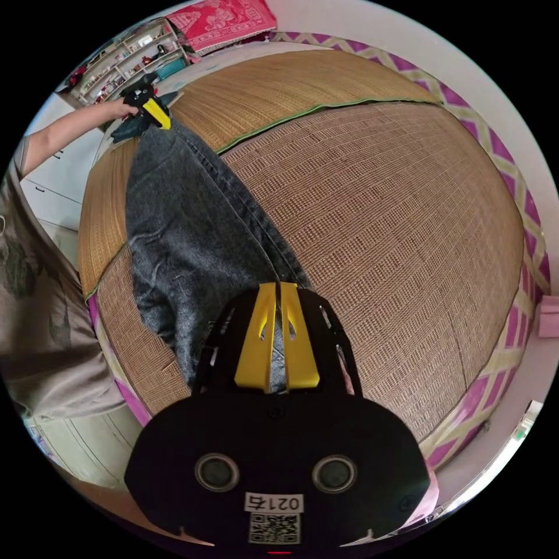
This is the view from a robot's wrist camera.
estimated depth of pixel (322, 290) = 321 millimetres
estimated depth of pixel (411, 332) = 289 millimetres
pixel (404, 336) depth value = 289 millimetres
